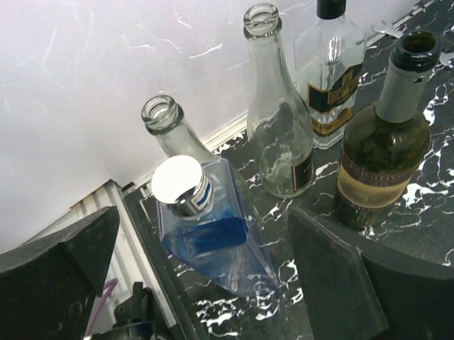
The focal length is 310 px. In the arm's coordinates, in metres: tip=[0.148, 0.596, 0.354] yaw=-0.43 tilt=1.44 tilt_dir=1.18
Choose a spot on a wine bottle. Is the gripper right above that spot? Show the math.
Wine bottle: pixel (386, 134)
Where the gripper would land: (274, 308)
Gap right in the picture ≈ 0.134 m
Gap up in the picture ≈ 0.106 m
Picture right, in the arm's axes = (cos(yaw), sin(yaw)) = (cos(-0.43), sin(-0.43)) = (0.909, -0.417)
Picture up, in the arm's axes = (-sin(yaw), cos(yaw)) = (0.417, 0.909)
Move = gap right × picture right + gap up × picture up = 0.134 × (0.909, -0.417) + 0.106 × (0.417, 0.909) = (0.166, 0.040) m
Target = tip + move = (0.148, 0.596) + (0.166, 0.040) = (0.314, 0.636) m
Distance to move = √(0.166² + 0.040²) = 0.171 m
Lined up (within 0.02 m)? 0.171 ≥ 0.02, so no
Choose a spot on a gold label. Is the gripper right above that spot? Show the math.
Gold label: pixel (372, 190)
Where the gripper would land: (274, 308)
Gap right in the picture ≈ 0.128 m
Gap up in the picture ≈ 0.090 m
Picture right, in the arm's axes = (cos(yaw), sin(yaw)) = (cos(-0.43), sin(-0.43)) = (0.909, -0.417)
Picture up, in the arm's axes = (-sin(yaw), cos(yaw)) = (0.417, 0.909)
Move = gap right × picture right + gap up × picture up = 0.128 × (0.909, -0.417) + 0.090 × (0.417, 0.909) = (0.154, 0.028) m
Target = tip + move = (0.148, 0.596) + (0.154, 0.028) = (0.302, 0.624) m
Distance to move = √(0.154² + 0.028²) = 0.157 m
Lined up (within 0.02 m)? 0.157 ≥ 0.02, so no
